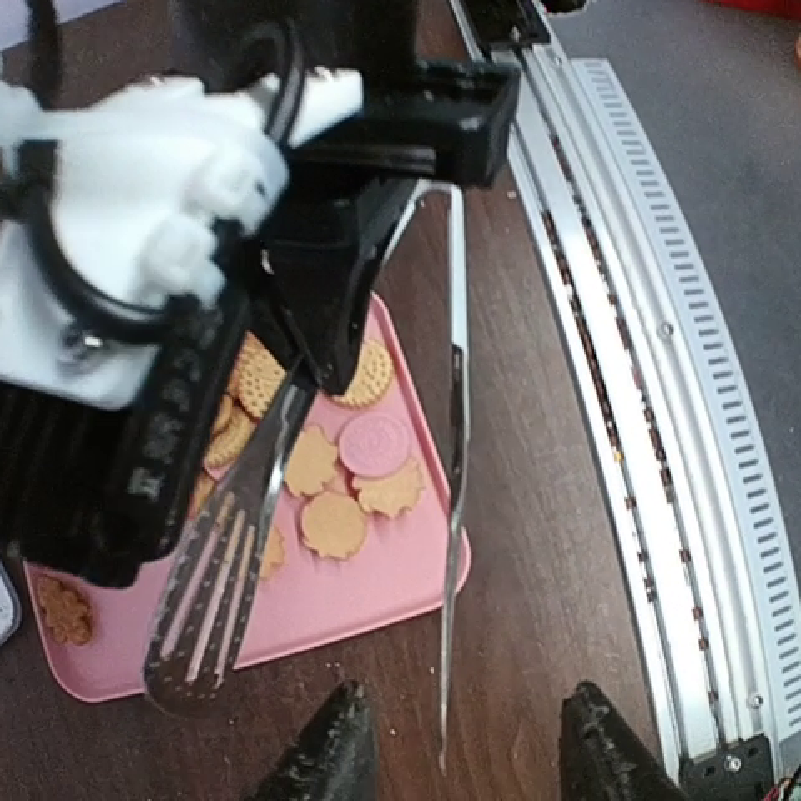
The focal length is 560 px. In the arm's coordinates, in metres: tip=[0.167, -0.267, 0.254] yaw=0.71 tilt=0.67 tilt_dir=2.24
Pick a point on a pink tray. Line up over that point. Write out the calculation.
Pink tray: pixel (319, 601)
Going straight down, the gripper lands at: (454, 601)
Error right in the image ≈ -0.083 m
Error up in the image ≈ -0.001 m
Image right, in the arm's axes = (cos(yaw), sin(yaw)) = (cos(0.71), sin(0.71)) = (0.758, 0.652)
Image up, in the arm's axes = (-sin(yaw), cos(yaw)) = (-0.652, 0.758)
Move = error right * image right + error up * image up = -0.083 * (0.758, 0.652) + (-0.001) * (-0.652, 0.758) = (-0.062, -0.055) m
Target = tip + move = (0.167, -0.267) + (-0.062, -0.055) = (0.105, -0.322) m
Length of the move = sqrt((-0.062)^2 + (-0.055)^2) = 0.083 m
Already lined up (within 0.02 m)? 0.083 >= 0.02, so no
